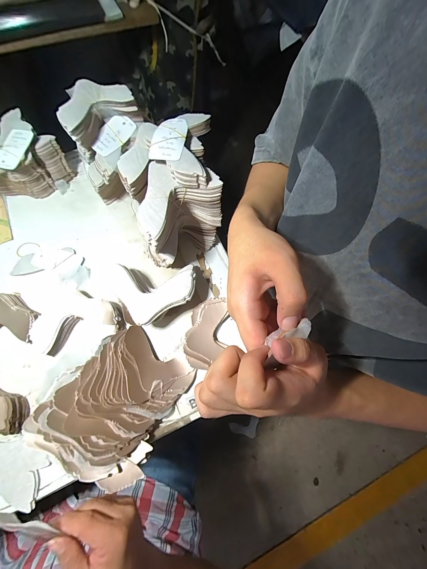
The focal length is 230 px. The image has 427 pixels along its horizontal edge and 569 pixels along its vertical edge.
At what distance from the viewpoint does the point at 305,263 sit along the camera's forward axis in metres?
0.27

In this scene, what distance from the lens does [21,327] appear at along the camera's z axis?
42.8 centimetres

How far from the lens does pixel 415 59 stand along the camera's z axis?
0.15m

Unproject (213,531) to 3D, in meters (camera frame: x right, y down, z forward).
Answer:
(0.001, 1.133, 1.037)

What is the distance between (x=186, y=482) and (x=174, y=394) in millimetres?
323

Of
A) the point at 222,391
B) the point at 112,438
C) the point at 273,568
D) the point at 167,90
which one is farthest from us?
the point at 273,568

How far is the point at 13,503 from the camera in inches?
14.47

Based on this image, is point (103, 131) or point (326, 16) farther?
point (103, 131)

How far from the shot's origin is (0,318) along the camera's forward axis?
0.43 metres

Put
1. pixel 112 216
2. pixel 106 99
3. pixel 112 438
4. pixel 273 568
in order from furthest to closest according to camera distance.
pixel 273 568
pixel 112 216
pixel 106 99
pixel 112 438

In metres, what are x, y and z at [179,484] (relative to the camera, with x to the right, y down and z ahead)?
(-0.082, 0.481, 0.544)

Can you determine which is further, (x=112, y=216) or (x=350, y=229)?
(x=112, y=216)

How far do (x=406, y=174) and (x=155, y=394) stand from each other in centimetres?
43.2

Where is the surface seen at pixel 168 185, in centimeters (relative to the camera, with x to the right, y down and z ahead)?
(-7.2, -15.8, 36.3)

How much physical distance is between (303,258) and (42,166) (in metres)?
0.60

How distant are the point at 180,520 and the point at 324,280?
2.106 feet

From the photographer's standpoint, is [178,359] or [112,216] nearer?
[178,359]

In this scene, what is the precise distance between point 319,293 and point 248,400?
6.56 inches

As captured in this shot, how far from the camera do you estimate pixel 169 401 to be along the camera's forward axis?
0.41m

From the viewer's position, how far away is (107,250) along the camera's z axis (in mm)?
523

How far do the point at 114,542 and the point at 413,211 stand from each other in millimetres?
429

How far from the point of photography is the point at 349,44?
0.595ft

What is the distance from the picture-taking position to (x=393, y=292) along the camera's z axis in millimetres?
195
